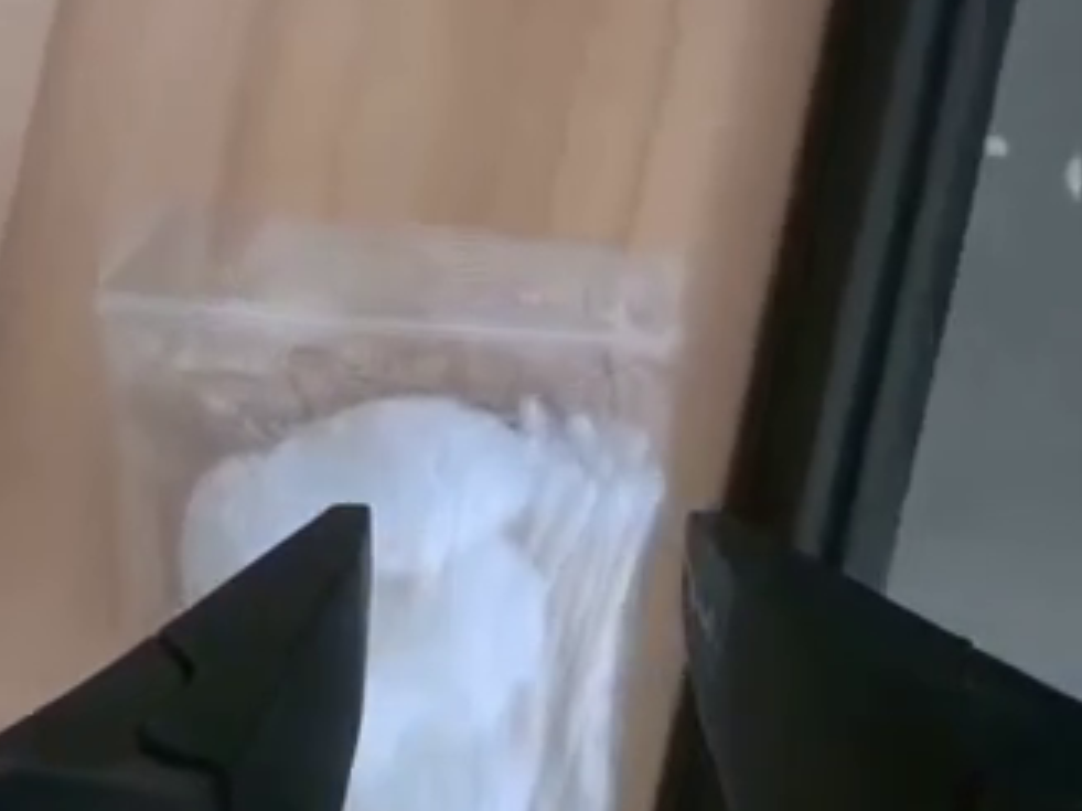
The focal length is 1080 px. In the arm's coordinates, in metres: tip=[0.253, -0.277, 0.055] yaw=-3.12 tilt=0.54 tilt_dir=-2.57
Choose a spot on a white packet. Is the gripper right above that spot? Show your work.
White packet: pixel (408, 587)
Going straight down, the gripper lands at: (346, 459)
Error right in the picture ≈ 0.010 m
Error up in the picture ≈ -0.021 m
Picture right, in the arm's axes = (cos(yaw), sin(yaw)) = (cos(-3.12), sin(-3.12)) = (-1.000, -0.022)
Picture up, in the arm's axes = (-sin(yaw), cos(yaw)) = (0.022, -1.000)
Move = error right * picture right + error up * picture up = 0.010 * (-1.000, -0.022) + (-0.021) * (0.022, -1.000) = (-0.010, 0.021) m
New position = tip + move = (0.253, -0.277) + (-0.010, 0.021) = (0.243, -0.256) m
Length of the move = sqrt((-0.010)^2 + 0.021^2) = 0.023 m
Lined up (within 0.02 m)? 0.023 >= 0.02, so no
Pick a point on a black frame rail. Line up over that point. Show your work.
Black frame rail: pixel (901, 259)
Going straight down, the gripper lands at: (346, 459)
Error right in the picture ≈ 0.101 m
Error up in the picture ≈ 0.030 m
Picture right, in the arm's axes = (cos(yaw), sin(yaw)) = (cos(-3.12), sin(-3.12)) = (-1.000, -0.022)
Picture up, in the arm's axes = (-sin(yaw), cos(yaw)) = (0.022, -1.000)
Move = error right * picture right + error up * picture up = 0.101 * (-1.000, -0.022) + 0.030 * (0.022, -1.000) = (-0.100, -0.032) m
New position = tip + move = (0.253, -0.277) + (-0.100, -0.032) = (0.153, -0.309) m
Length of the move = sqrt((-0.100)^2 + (-0.032)^2) = 0.105 m
Lined up before the move (within 0.02 m)? 0.105 >= 0.02, so no
